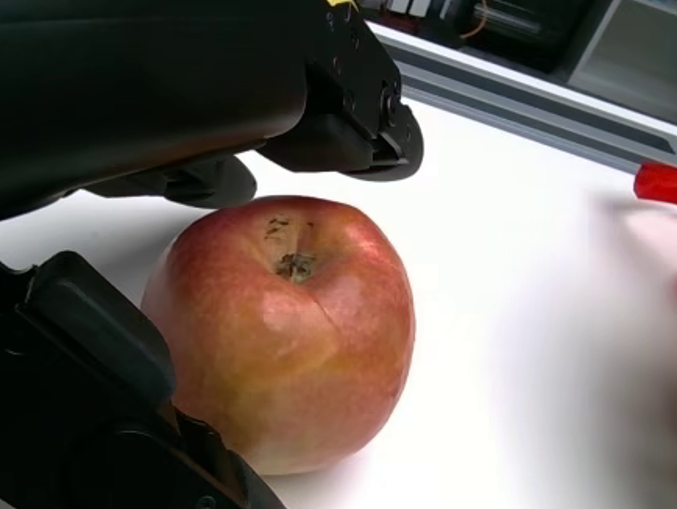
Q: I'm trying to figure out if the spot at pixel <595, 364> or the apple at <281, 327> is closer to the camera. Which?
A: apple at <281, 327>
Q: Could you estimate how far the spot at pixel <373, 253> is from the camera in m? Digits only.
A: 0.147
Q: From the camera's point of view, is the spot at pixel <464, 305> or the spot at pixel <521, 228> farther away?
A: spot at pixel <521, 228>
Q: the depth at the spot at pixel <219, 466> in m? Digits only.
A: 0.099
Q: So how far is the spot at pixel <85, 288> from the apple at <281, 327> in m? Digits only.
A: 0.048
